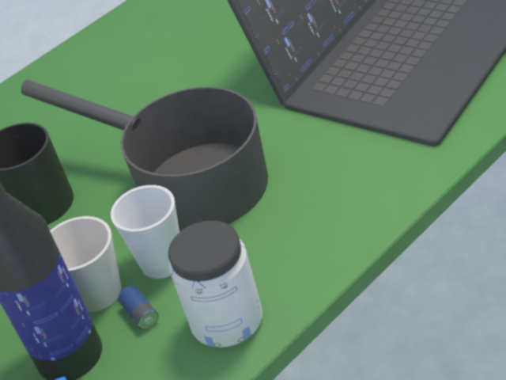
What distance is there between the cup at (82, 248) and the mug at (36, 174)? Write numbers in words. thirteen centimetres
What's the depth to the laptop at (377, 58)? Write numbers in words. one hundred thirty-three centimetres
Which is the closer of the two, the mug at (36, 174) or the jar at (215, 283)? the jar
Ranking the spot at (387, 359) and the spot at (154, 294) by distance from the camera, which comes out farther? the spot at (387, 359)
So how far away from us is the cup at (82, 248) in this picture? Write numbers in words. one hundred twelve centimetres
The spot at (8, 129): less than 200 centimetres from camera? yes
